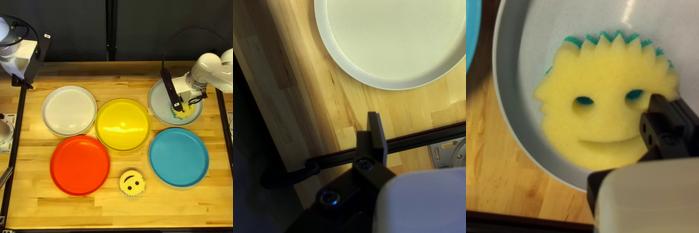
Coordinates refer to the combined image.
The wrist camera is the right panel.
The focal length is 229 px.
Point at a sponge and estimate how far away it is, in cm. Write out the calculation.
Location: (595, 121)
Endpoints: (567, 159), (638, 37)
Apparent size = √((638 − 567)² + (159 − 37)²) = 141 px
Actual size ≈ 9.9 cm
Distance = focal length × actual size ÷ apparent size = 229 × 9.9 ÷ 141 = 16.1 cm
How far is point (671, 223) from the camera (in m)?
0.060
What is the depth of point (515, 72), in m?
0.179
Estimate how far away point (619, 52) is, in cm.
13.7
